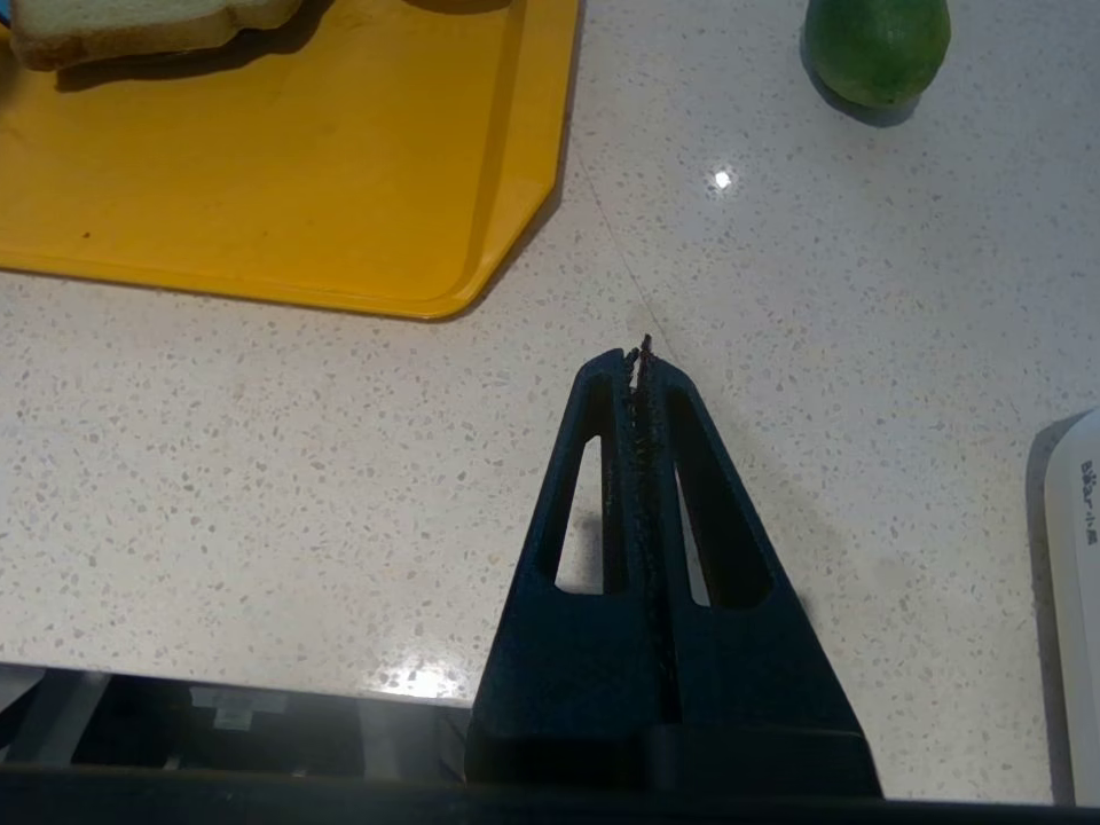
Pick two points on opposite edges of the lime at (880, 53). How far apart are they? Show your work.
Physical span ~ 6.3 cm
Edge pixels: (809, 53), (944, 53)
Span in the image = 944 - 809 = 135 px
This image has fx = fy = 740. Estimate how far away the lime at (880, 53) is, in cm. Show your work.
Depth = focal length * physical span / span in the image = 740 * 6.3 / 135 = 34.5 cm
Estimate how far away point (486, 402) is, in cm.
33.7
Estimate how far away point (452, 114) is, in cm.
38.3
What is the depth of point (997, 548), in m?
0.334
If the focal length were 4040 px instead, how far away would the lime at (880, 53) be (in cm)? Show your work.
Depth = focal length * physical span / span in the image = 4040 * 6.3 / 135 = 188.5 cm
